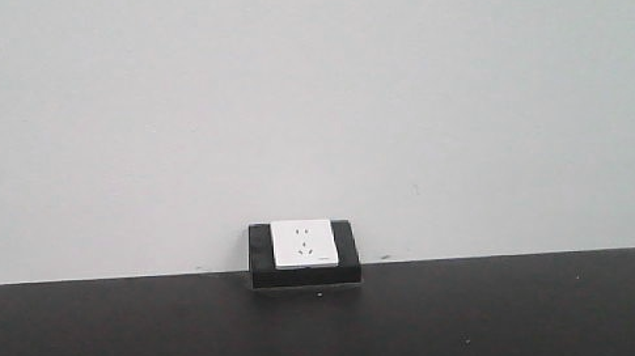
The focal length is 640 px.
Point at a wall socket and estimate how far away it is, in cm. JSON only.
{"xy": [304, 241], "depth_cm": 88.4}
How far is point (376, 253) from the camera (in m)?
0.957
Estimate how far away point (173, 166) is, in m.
0.886
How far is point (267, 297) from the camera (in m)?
0.820
